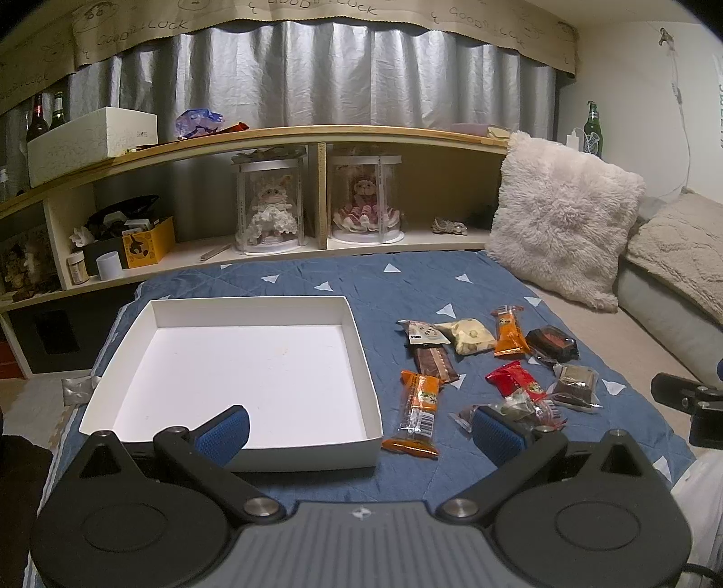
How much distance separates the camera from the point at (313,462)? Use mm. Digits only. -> 288
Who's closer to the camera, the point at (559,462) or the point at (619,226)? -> point at (559,462)
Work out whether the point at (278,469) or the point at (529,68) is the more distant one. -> point at (529,68)
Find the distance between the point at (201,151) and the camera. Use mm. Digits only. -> 552
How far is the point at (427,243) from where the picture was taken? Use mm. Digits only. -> 782
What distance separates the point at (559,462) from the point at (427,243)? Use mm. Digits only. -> 752
